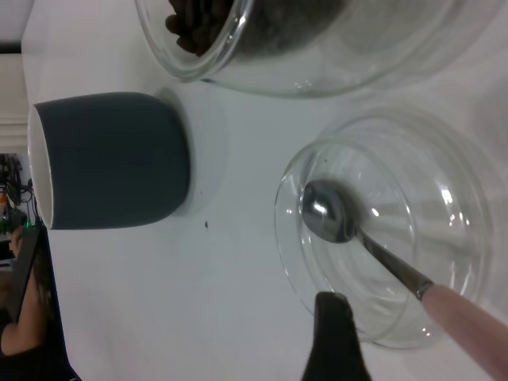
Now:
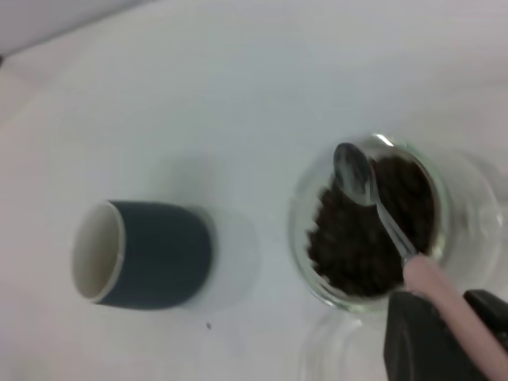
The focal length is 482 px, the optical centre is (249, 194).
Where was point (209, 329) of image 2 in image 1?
[208, 227]
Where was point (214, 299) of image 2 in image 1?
[202, 189]
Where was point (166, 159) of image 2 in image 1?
[130, 52]
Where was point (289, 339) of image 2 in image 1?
[274, 200]
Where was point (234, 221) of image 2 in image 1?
[193, 82]
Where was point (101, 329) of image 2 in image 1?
[136, 266]
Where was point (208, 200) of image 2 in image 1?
[169, 74]
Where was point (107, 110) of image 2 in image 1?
[84, 35]
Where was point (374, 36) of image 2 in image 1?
out of view
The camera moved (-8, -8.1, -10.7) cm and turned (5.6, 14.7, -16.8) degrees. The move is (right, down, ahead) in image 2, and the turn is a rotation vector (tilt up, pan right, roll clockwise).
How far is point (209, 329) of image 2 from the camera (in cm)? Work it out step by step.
In image 1: (208, 227)
Lens distortion: small
With the camera's turn undone = (208, 227) rotated by (-5.6, -14.7, 16.8) degrees = (63, 245)
Parallax in x = 63 − 209 = -146 px
Pixels from centre = 63 − 249 = -186 px
Depth = (focal length × move right − pixels from centre × move ahead) / parallax = (482 × (-8) − (-186) × (-10.7)) / (-146) = (-3856 − 1990.2) / (-146) = -5846.2 / (-146) = 40.0 cm
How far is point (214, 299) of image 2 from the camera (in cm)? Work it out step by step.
In image 1: (202, 189)
Lens distortion: small
With the camera's turn undone = (202, 189) rotated by (-5.6, -14.7, 16.8) degrees = (69, 204)
Parallax in x = 69 − 214 = -145 px
Pixels from centre = 69 − 249 = -180 px
Depth = (focal length × move right − pixels from centre × move ahead) / parallax = (482 × (-8) − (-180) × (-10.7)) / (-145) = (-3856 − 1926) / (-145) = -5782 / (-145) = 39.9 cm
